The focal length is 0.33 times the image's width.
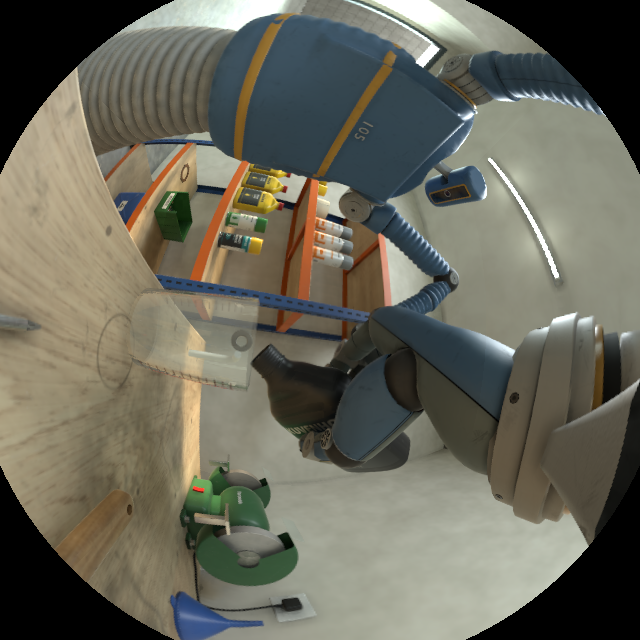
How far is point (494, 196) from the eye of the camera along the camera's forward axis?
109.5cm

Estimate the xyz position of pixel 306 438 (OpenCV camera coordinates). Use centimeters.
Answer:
(-1.4, 12.1, 19.3)

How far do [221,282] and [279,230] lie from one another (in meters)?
0.50

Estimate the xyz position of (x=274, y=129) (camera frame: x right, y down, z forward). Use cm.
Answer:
(-9.8, -41.2, 32.0)

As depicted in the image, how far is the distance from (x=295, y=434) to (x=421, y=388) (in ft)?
0.66

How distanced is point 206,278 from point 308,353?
0.64 metres

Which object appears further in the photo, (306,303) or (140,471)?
(306,303)

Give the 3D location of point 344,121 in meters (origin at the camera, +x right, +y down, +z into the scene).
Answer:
(0.052, -0.422, 0.308)

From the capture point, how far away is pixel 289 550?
211mm

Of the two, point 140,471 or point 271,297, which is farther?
point 271,297

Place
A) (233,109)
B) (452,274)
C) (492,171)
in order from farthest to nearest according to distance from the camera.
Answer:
1. (492,171)
2. (452,274)
3. (233,109)

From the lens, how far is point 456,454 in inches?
2.61

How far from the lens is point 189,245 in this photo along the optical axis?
0.99m

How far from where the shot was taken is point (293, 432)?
236 millimetres

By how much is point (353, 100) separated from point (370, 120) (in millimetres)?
62

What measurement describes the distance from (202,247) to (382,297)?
30.55 inches

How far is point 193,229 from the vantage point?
102.0 cm

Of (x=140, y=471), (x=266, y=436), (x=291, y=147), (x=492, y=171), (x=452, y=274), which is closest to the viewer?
(x=140, y=471)

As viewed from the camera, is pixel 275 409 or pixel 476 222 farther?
pixel 476 222

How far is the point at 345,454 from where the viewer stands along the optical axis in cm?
12.3

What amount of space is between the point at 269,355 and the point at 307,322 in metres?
0.94

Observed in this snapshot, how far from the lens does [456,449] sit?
65 millimetres

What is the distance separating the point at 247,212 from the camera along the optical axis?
118.4 centimetres
